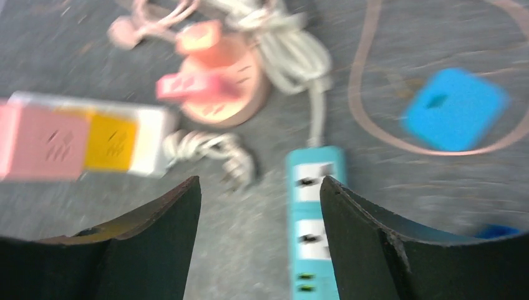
does the gripper need to shift left to line up with the blue adapter
Answer:
No
does the gripper need to shift left to line up with the teal power strip
Answer:
No
From the tips of the fingers, how far forward along the approach axis is the blue adapter? Tell me briefly.
Answer:
Estimated 88 millimeters.
